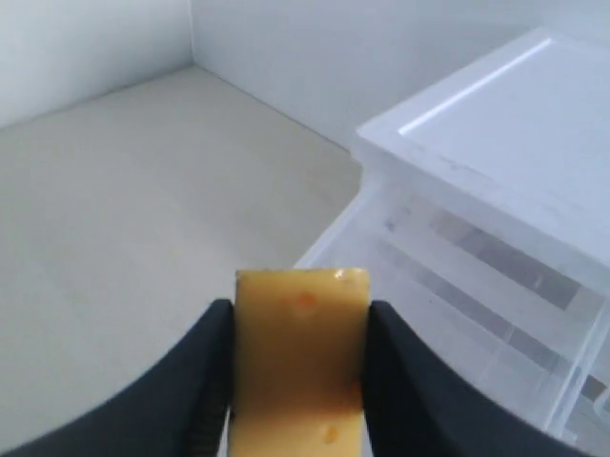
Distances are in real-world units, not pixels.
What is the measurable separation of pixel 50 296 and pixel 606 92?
19.91 inches

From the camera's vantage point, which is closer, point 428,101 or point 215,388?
point 215,388

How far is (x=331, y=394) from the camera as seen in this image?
110 millimetres

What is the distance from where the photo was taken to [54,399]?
1.274 feet

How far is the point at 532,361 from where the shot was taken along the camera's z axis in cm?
27.4

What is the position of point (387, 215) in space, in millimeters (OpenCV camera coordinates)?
(54, 4, 305)

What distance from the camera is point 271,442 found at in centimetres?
10.9

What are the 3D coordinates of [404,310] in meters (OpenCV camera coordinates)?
(0.072, 0.072, 0.336)

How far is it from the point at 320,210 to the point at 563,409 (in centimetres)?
34.3

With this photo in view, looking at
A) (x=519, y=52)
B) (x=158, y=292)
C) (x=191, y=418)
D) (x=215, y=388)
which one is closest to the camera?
(x=191, y=418)

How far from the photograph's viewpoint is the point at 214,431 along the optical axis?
97 millimetres

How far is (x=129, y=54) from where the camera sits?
790mm

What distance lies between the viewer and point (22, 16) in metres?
0.655

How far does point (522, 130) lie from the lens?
28.4 cm

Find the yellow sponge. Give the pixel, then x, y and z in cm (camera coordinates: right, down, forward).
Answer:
(299,371), at (-0.1, 3.8, 10.9)

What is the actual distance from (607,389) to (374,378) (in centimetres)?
20.7

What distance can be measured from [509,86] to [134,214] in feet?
1.398

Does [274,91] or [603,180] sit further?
[274,91]
